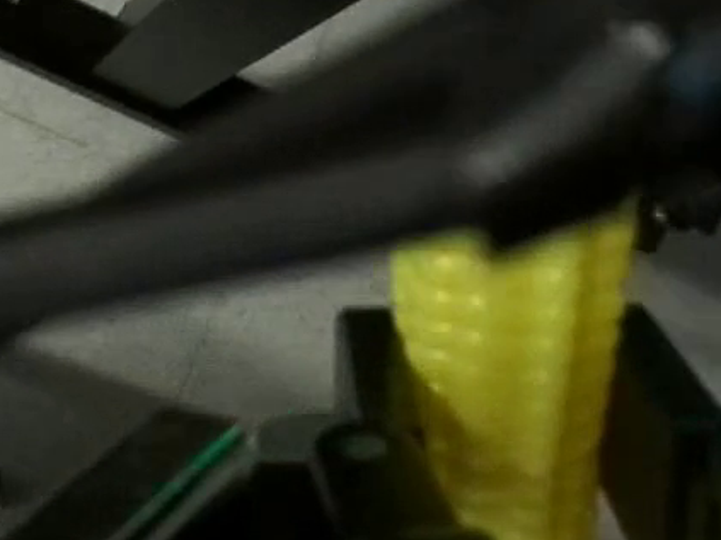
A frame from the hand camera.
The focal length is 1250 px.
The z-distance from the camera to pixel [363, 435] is 13.1cm.
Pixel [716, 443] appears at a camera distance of 12.8cm.
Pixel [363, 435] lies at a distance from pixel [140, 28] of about 79.1cm.
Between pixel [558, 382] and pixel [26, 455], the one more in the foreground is pixel [558, 382].
